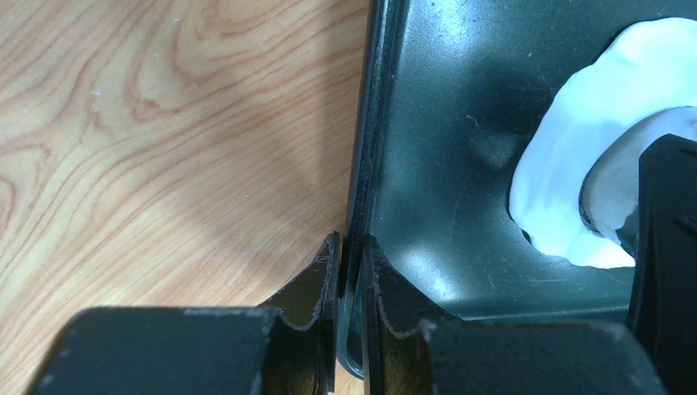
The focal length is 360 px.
How far left or right should I steer the arm to line up with the black tray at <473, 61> (centimetres)?
4.3 to the right
How far left or right should I steer the arm to line up with the irregular white dough sheet at <637, 82> (centimetres)?
11.1 to the right
Along the tool's pointing axis, how far past the tip is the irregular white dough sheet at <637, 82> (centimetres)? Just the number.
4.1
